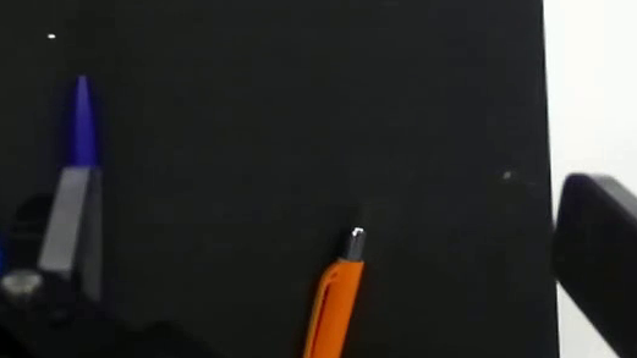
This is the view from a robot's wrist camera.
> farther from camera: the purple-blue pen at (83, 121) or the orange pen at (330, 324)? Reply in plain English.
Probably the orange pen.
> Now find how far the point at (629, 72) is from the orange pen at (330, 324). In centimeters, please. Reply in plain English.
Approximately 16.0cm.
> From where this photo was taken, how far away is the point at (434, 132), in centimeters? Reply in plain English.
That's 34.3cm.
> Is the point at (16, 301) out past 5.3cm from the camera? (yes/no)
Yes.
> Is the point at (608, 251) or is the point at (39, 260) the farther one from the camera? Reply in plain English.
It would be the point at (608, 251).
